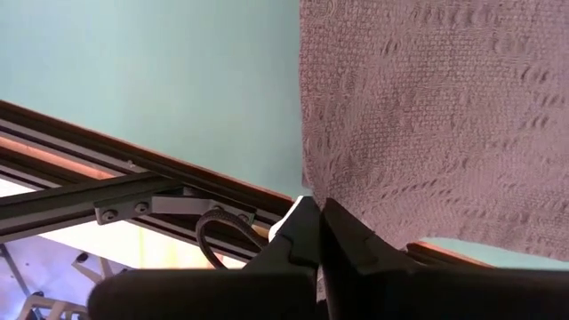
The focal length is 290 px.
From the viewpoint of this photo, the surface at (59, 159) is 22.0 cm away.
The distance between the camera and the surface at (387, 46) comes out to 13.5 cm.
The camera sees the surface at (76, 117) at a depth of 21.0 cm.
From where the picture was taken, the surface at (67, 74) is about 19.9 cm away.
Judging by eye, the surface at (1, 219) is 15.2 cm from the camera.
